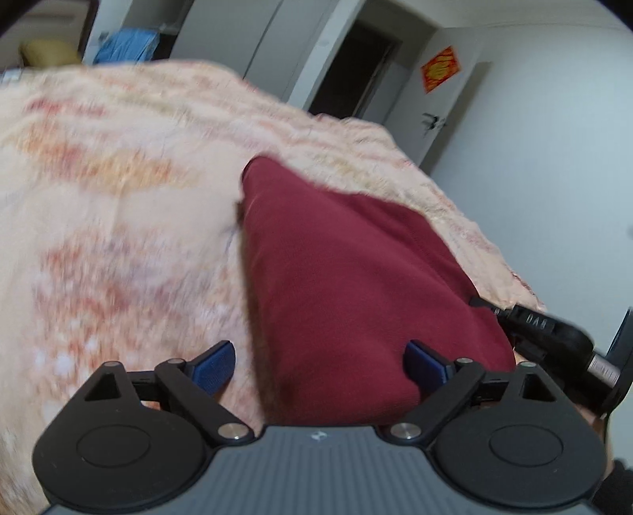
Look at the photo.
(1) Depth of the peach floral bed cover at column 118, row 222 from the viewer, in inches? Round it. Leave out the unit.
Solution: 7
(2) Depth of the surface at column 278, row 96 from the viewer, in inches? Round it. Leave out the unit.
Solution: 93
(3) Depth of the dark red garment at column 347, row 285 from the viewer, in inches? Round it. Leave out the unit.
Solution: 6
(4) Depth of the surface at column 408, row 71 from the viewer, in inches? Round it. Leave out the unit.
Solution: 124
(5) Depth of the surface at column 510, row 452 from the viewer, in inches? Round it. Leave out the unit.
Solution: 2
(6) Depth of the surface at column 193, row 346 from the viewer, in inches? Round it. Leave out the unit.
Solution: 6
